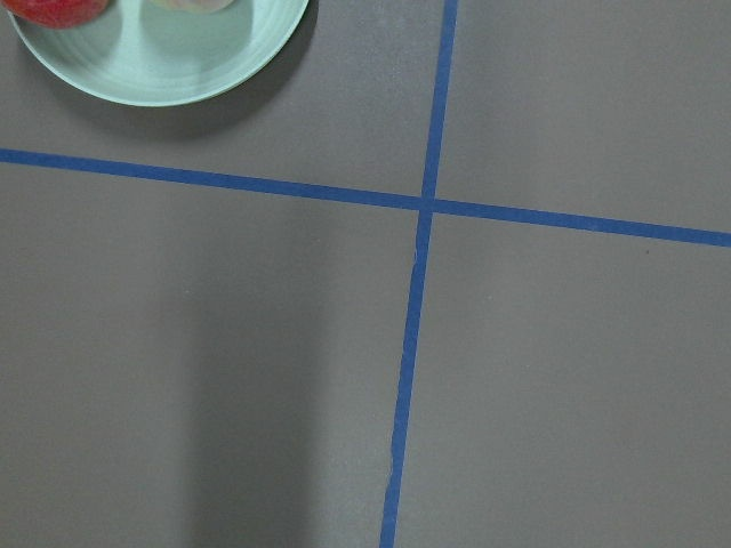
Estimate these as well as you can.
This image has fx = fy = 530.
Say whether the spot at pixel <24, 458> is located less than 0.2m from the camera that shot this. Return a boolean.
False
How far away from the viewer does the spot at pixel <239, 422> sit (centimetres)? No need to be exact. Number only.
39
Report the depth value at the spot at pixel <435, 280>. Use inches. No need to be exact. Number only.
15
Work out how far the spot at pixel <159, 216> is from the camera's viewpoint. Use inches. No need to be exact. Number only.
15
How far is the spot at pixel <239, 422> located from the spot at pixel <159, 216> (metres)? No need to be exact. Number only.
0.16
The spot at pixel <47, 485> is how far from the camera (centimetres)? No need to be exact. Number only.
38
